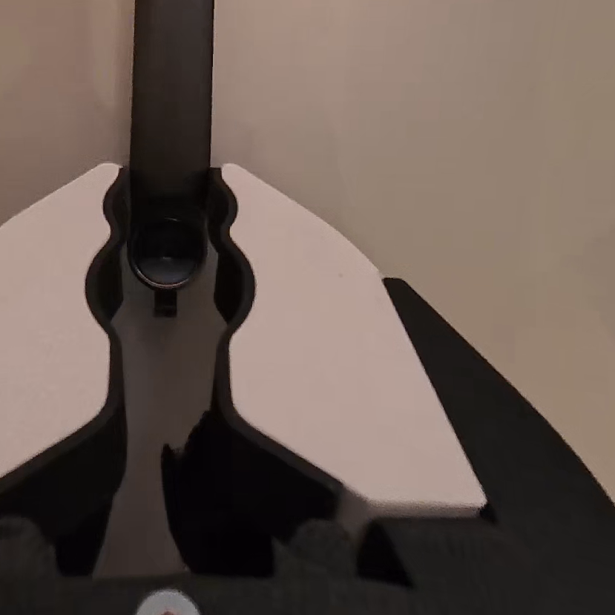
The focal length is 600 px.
The spot at pixel [234, 553] closer than the spot at pixel [360, 578]? No.
The spot at pixel [429, 429] closer than the spot at pixel [70, 70]? Yes.
The spot at pixel [576, 336] closer than the spot at pixel [265, 527]? No.
is the spot at pixel [44, 116] closer than 8.8 centimeters to the camera No.
How far does the spot at pixel [576, 336] sit from the spot at pixel [70, 70]? distance from the spot at pixel [70, 70] to the spot at pixel [576, 336] is roughly 15.3 centimeters
How far apart, point to point, are the spot at pixel [44, 116] and the spot at pixel [429, 429]? Going straight from the spot at pixel [44, 116] to the spot at pixel [429, 429] covers 12.6 centimeters.
How distant is the spot at pixel [265, 527] from the spot at pixel [360, 578]? The segment joining the spot at pixel [360, 578] and the spot at pixel [265, 527] has a length of 1.3 centimeters.
